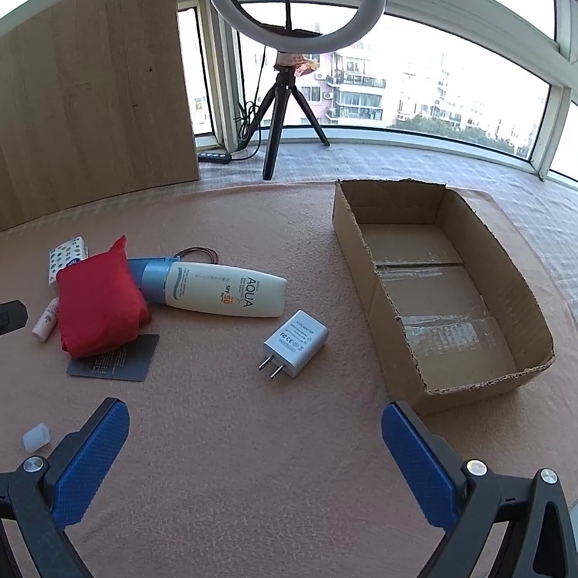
If something were placed exactly halfway between the red pouch and the white AQUA sunscreen bottle @ column 202, row 287, would it appear to the right of the red pouch?
Answer:
Yes
Were the red pouch and the white AQUA sunscreen bottle @ column 202, row 287 swapped, would the camera then see the red pouch to the right or left of the white AQUA sunscreen bottle @ column 202, row 287?
Answer:
Right
Hooking the dark card @ column 129, row 362 and towing it leftward across the picture would take it which way, toward the centre or away from the centre?
Answer:
Away from the centre
